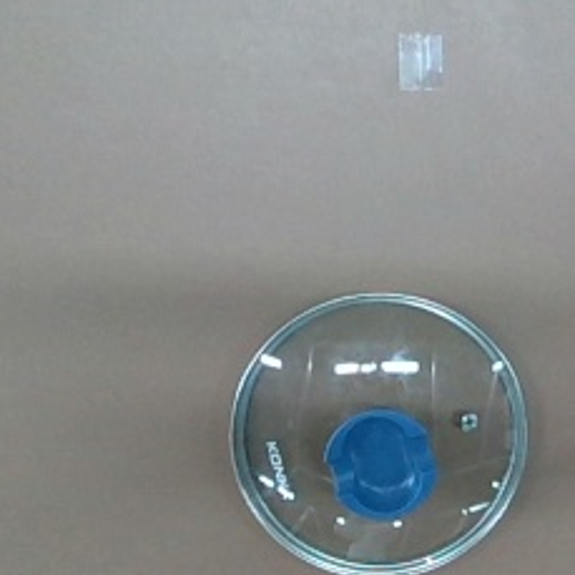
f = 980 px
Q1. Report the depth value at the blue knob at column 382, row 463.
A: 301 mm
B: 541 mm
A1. B

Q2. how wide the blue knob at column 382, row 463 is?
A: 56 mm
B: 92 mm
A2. A

